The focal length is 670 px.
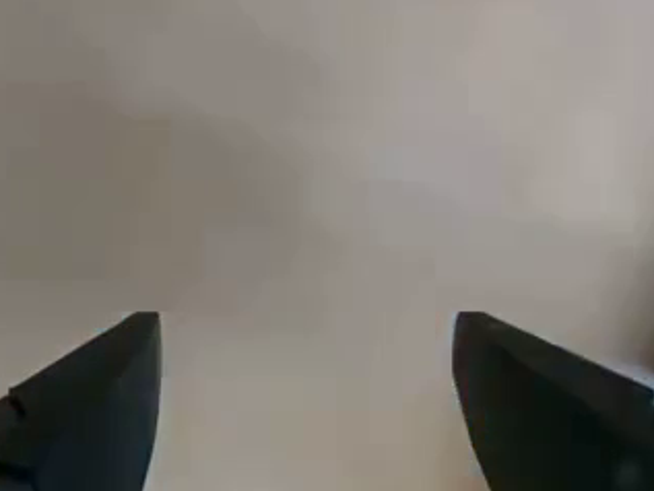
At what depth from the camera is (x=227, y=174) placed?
0.13 metres

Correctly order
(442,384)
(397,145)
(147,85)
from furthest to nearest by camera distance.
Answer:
(442,384) > (397,145) > (147,85)

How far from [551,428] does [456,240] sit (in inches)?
2.97

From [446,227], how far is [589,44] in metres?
0.05

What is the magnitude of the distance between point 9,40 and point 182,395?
0.08 metres

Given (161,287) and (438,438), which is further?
(438,438)

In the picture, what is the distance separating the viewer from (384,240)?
0.480 ft

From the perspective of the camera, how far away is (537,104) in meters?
0.15

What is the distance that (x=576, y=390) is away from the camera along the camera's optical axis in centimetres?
8.0

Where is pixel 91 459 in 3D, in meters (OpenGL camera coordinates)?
(-0.025, -0.023, -0.070)

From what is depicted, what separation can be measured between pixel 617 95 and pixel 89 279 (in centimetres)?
12.1

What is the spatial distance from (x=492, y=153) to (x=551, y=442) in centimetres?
8.0

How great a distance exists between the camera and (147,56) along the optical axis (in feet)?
0.37

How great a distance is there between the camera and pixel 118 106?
0.11 meters

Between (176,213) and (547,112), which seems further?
(547,112)

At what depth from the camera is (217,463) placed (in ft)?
0.50

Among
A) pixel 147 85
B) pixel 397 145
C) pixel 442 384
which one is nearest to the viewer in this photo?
pixel 147 85

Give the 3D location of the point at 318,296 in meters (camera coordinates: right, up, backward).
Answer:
(-0.002, -0.011, -0.145)

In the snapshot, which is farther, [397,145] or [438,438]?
[438,438]

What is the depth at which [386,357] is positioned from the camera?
0.16 meters

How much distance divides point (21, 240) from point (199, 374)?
0.05m

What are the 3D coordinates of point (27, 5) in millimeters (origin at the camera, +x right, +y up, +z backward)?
(-49, 39, -102)

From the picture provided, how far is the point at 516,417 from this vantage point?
0.09 metres
